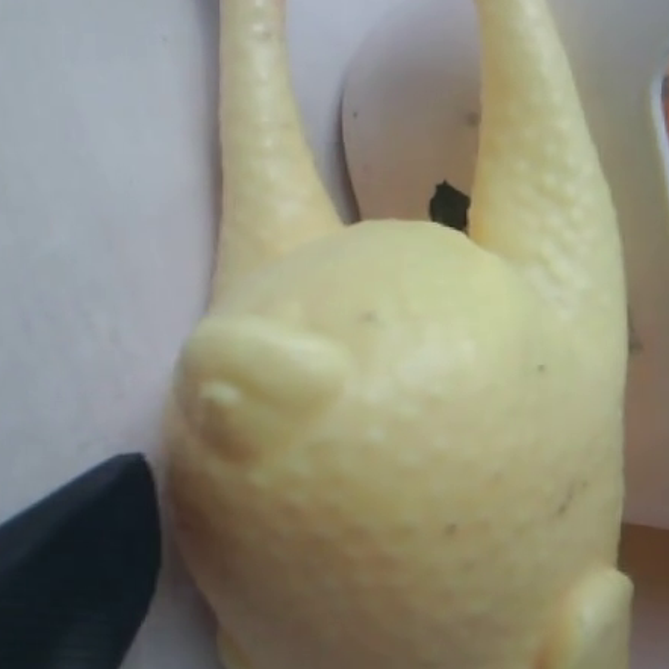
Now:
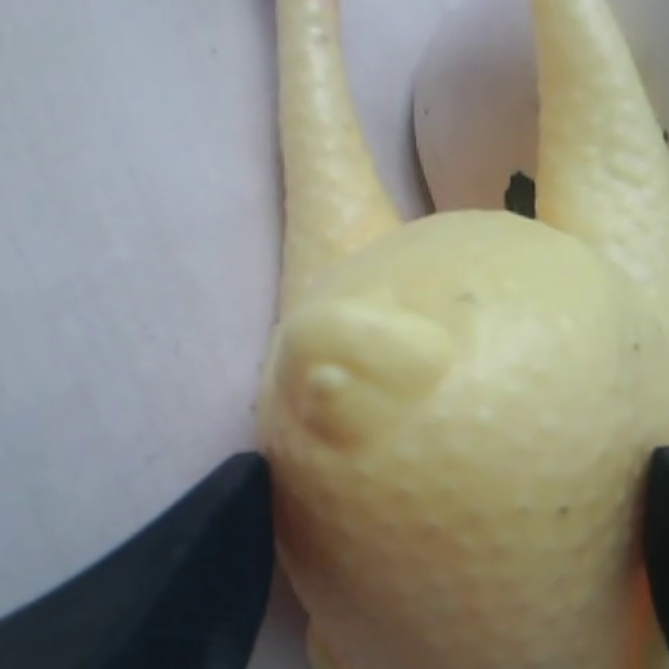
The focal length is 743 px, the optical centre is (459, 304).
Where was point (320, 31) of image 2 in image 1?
[263, 27]
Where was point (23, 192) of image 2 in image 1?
out of view
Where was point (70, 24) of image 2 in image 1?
[5, 3]
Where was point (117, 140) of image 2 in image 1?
[49, 123]
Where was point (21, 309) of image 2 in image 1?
out of view
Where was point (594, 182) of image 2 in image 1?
[526, 196]
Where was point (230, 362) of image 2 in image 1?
[158, 354]
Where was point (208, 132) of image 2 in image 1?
[143, 120]
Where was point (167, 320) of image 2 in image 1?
[94, 309]
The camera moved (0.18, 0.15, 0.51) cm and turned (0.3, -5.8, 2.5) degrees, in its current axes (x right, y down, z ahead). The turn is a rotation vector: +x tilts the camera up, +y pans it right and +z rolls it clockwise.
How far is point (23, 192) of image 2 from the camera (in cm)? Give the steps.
In image 1: out of view, so can't triangulate
Estimated depth ≈ 13.5 cm
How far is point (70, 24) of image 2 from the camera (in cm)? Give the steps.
In image 1: (5, 3)
Lens distortion: small
Without the rotation = (5, 3) rotated by (-0.3, 5.8, -2.5) degrees = (92, 41)
Parallax in x = 92 − 70 = 22 px
Pixels from centre = 92 − 459 = -367 px
Depth = (focal length × move right − pixels from centre × move ahead) ÷ parallax = (743 × 0.18 − (-367) × 0.51) ÷ 22 = (133.74 − (-187.17)) ÷ 22 = 320.91 ÷ 22 = 14.6 cm
